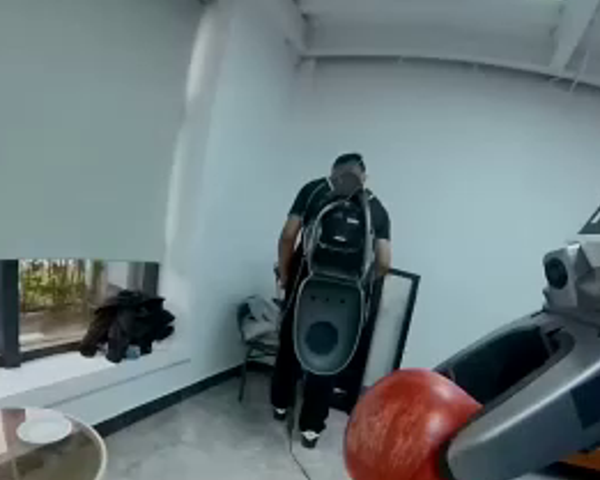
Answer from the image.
> Which of the apple at (410, 444) and the surface at (387, 104) is at the greater distance from the camera?
surface at (387, 104)
> how far the apple at (410, 444) from the surface at (424, 120)
Measure in centimeters.
308
> How much is the distance from the surface at (456, 207) to the surface at (145, 276)? Measure in centimeters.
233
> How far does the surface at (424, 120) lie from the point of view of this shot? Measure in centimeters.
284
> need distance the surface at (518, 60) to the surface at (378, 120)
Measure in centimeters.
124
